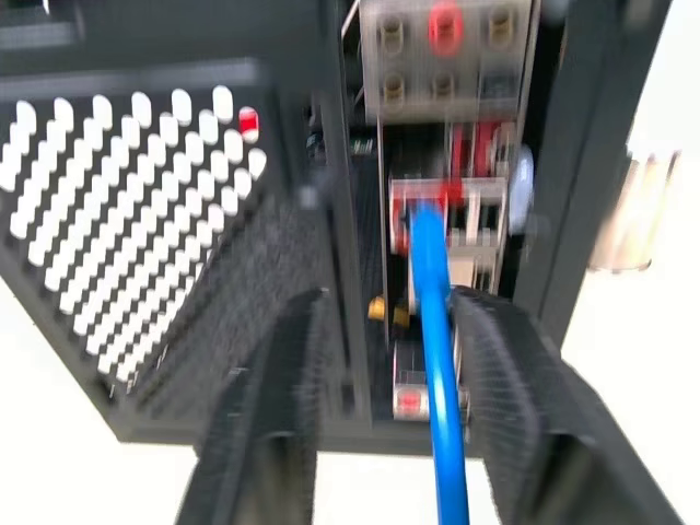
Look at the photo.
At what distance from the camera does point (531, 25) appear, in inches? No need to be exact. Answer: Approx. 4 inches.
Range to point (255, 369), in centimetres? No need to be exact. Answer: Approx. 7 centimetres.
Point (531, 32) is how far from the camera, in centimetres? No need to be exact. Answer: Approx. 10 centimetres.
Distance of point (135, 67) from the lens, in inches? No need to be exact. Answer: Approx. 4 inches.
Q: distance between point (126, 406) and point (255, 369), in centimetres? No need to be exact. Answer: Approx. 15 centimetres.
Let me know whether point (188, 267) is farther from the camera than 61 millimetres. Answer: Yes.
